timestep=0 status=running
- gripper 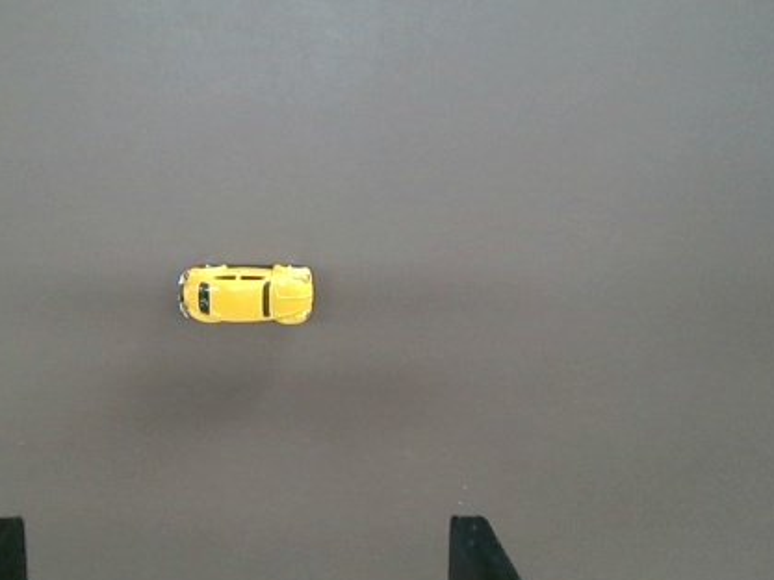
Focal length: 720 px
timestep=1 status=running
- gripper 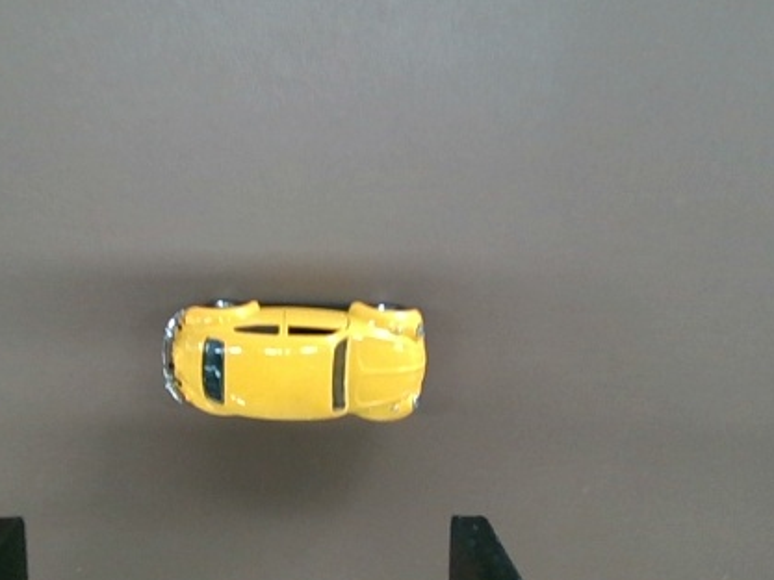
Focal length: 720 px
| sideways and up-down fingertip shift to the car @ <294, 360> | Right by 13 mm; up by 13 mm |
